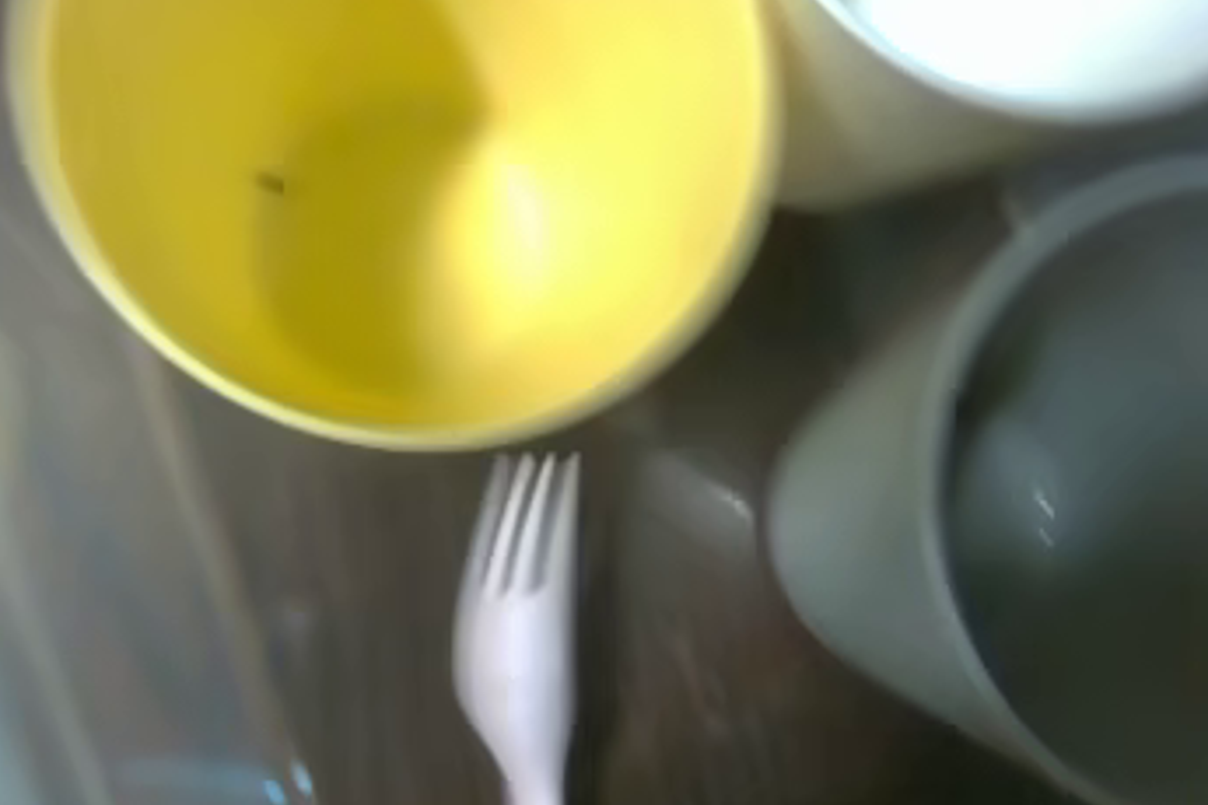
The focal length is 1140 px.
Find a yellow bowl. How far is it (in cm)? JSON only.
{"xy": [404, 148], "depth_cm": 19.9}
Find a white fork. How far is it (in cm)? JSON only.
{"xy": [519, 582], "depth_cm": 21.0}
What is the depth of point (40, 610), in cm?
20.3
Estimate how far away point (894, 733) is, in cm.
21.7
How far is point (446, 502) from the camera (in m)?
0.208
